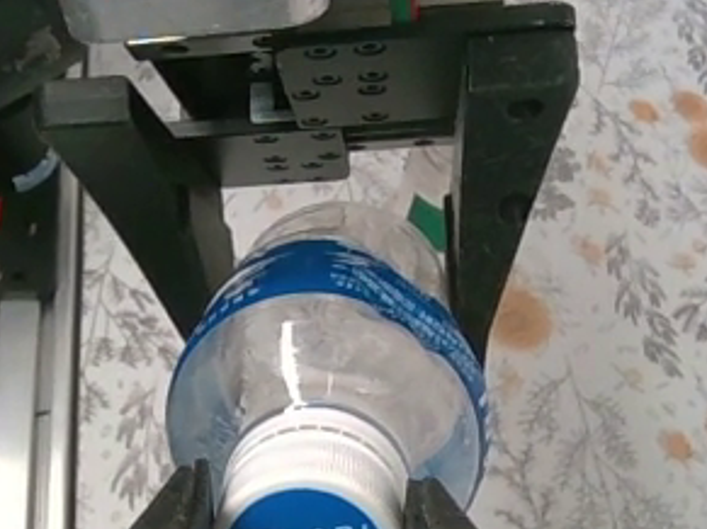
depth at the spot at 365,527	13.4 cm.
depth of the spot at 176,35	15.5 cm.
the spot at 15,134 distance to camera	53.4 cm.
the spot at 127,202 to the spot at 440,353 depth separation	4.4 cm.
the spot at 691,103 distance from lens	71.5 cm.
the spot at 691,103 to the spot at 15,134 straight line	47.0 cm.
